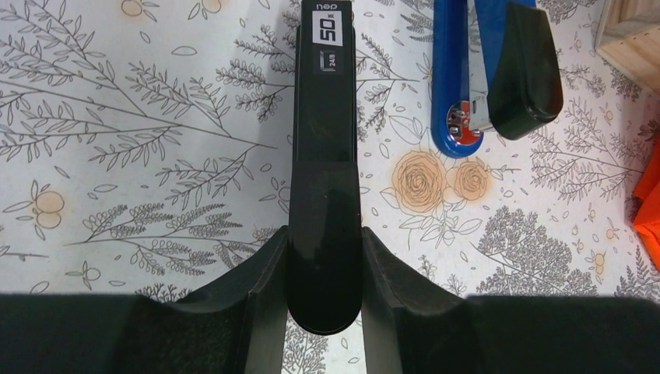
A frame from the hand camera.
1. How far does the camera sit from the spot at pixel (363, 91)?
The camera sees the spot at pixel (363, 91) at a depth of 198 mm.
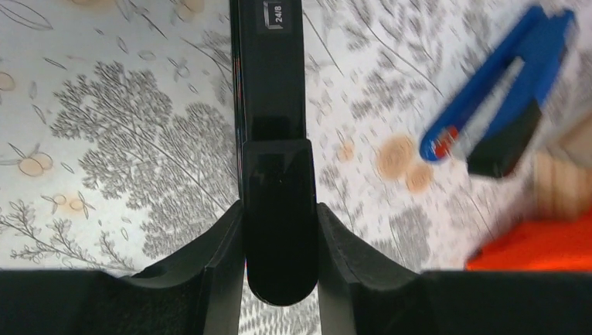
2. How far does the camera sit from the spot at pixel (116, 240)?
The camera sees the spot at pixel (116, 240) at a depth of 203 mm.
